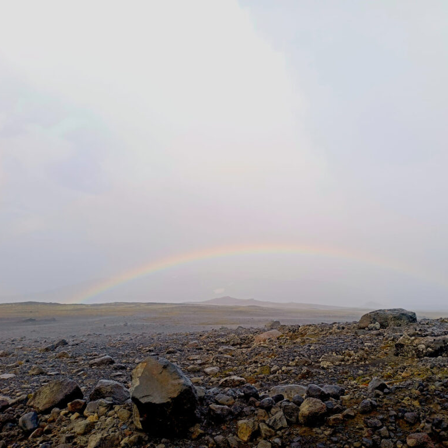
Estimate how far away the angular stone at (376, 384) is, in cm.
498.8
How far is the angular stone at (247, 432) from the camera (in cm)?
434.0
